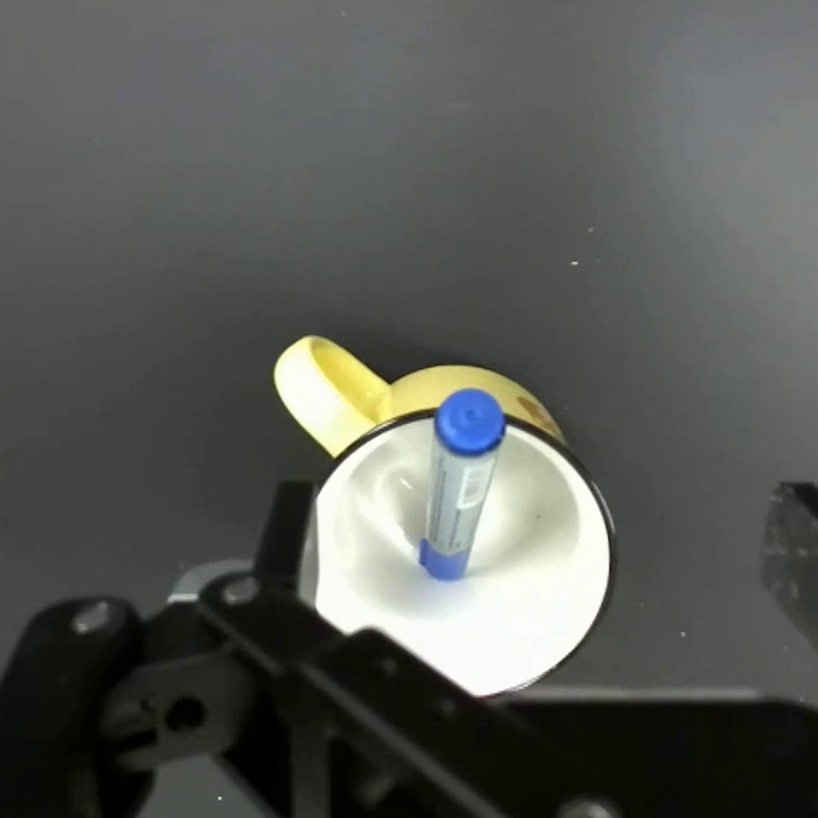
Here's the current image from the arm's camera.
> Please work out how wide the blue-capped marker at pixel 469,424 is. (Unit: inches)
I'd say 0.6 inches.
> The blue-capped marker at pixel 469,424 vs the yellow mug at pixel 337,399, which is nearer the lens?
That would be the blue-capped marker.
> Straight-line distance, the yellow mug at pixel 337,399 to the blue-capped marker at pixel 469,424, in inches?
Straight line: 2.2 inches.
